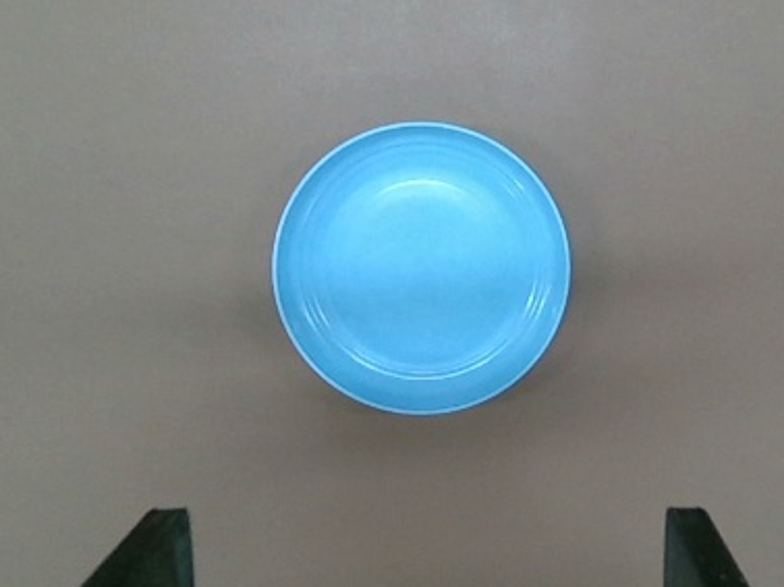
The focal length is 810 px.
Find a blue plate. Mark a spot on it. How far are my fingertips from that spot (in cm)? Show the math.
Where the fingertips would meet: pixel (430, 526), depth ≈ 16.4 cm
Blue plate: pixel (422, 264), depth ≈ 55.4 cm
Forward = object depth - fingertip depth = 55.4 - 16.4 = 39.0 cm
Right of the fingertips ≈ -3.0 cm
Down from the fingertips ≈ -3.4 cm
Straight-line distance = sqrt(forward^2 + right^2 + down^2) = sqrt(39.0^2 + (-3.0)^2 + (-3.4)^2) = 39.3 cm
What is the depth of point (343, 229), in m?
0.548
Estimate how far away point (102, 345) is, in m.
0.557
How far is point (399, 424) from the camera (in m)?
0.573
